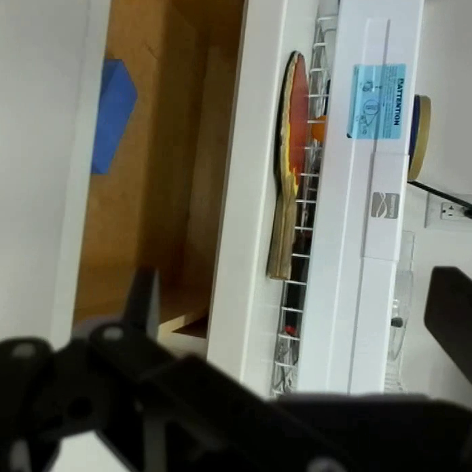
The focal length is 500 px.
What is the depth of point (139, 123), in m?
0.576
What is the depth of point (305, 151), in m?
0.639
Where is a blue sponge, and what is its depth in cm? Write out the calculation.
Pixel: (117, 97)
Edges: (109, 166), (122, 62)
Span in the image = sqrt((122 - 109)**2 + (166 - 62)**2) = 105 px
True span ~ 10.2 cm
Depth = focal length * true span / span in the image = 500 * 10.2 / 105 = 48.6 cm
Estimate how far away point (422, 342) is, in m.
1.004
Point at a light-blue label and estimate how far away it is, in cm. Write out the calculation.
Pixel: (377, 80)
Edges: (375, 139), (378, 65)
Span in the image = sqrt((378 - 375)**2 + (139 - 65)**2) = 74 px
True span ~ 9.3 cm
Depth = focal length * true span / span in the image = 500 * 9.3 / 74 = 62.8 cm
